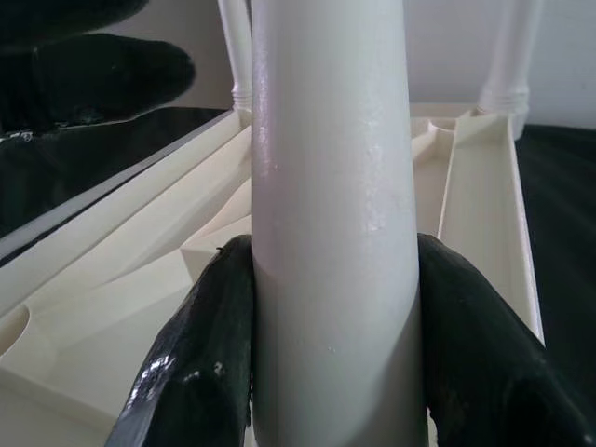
please estimate depth for the spot at (285, 123)
Report lengths in m. Round it.
0.07 m

please estimate depth for the spot at (254, 274)
Report lengths in m. Round it.
0.08 m

please estimate depth for the spot at (390, 181)
Report lengths in m. Round it.
0.07 m

please estimate depth for the white table leg @ (330, 187)
Report lengths in m. Round it.
0.07 m

please estimate depth for the spot at (321, 160)
Report lengths in m. Round it.
0.07 m

